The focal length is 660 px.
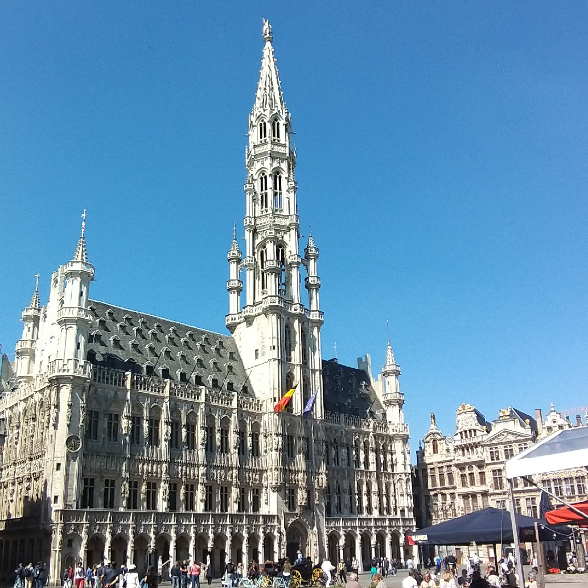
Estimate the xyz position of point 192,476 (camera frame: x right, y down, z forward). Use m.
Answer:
(-9.24, 16.55, 58.24)

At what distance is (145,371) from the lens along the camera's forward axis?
6029 centimetres

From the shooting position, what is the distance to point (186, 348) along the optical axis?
2682 inches

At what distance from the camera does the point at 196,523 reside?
55.9m

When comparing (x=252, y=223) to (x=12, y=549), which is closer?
(x=12, y=549)

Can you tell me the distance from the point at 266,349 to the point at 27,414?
2475cm

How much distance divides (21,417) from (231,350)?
23521mm

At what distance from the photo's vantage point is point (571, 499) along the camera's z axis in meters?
73.1

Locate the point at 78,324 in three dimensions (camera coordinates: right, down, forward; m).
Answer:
(-17.82, 2.55, 54.15)

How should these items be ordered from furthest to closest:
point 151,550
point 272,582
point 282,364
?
point 282,364
point 151,550
point 272,582

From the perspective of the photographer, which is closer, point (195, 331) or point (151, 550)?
point (151, 550)

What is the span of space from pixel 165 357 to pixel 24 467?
53.9ft

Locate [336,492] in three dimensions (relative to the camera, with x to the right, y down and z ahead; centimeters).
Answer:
(465, 2197, 7138)

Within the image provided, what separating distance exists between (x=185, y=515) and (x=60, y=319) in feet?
64.9

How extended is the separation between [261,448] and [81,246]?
26.1 metres

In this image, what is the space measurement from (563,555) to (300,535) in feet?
126

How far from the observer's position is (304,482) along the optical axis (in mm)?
66547

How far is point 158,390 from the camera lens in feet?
193

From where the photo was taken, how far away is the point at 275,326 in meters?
70.0

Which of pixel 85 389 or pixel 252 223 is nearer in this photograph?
pixel 85 389

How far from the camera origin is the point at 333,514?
69.7 meters

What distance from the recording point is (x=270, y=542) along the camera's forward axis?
6171 centimetres

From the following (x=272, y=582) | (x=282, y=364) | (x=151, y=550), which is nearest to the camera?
(x=272, y=582)
